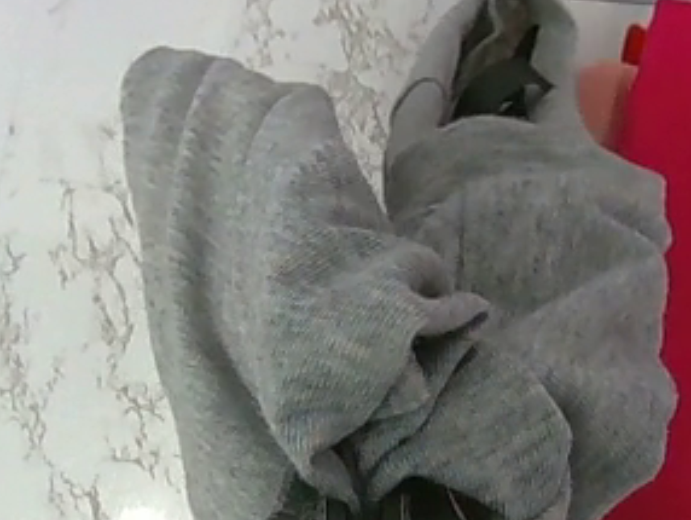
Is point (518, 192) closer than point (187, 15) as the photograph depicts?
Yes

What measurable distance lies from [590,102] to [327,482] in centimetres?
27.9

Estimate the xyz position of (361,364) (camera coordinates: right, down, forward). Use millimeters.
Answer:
(2, 13, 114)

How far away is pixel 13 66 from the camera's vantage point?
48.4 centimetres

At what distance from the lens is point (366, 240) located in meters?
0.127

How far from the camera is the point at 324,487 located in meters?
0.113

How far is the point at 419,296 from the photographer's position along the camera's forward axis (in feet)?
0.399

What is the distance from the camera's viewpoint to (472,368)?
12.5 cm

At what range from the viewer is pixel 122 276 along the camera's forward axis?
0.453 m

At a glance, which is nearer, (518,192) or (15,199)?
(518,192)

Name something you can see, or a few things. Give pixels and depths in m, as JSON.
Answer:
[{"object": "grey t-shirt", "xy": [339, 305], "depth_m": 0.118}]

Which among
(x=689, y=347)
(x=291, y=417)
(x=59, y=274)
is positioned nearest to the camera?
(x=291, y=417)

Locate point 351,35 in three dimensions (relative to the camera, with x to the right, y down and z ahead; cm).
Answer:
(0.3, -10.6, 46.0)

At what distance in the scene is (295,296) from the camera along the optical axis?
121 millimetres

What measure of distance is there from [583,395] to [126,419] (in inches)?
13.19

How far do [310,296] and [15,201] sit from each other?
15.11 inches

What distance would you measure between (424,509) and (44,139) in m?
0.407

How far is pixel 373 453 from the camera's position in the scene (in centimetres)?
11.8
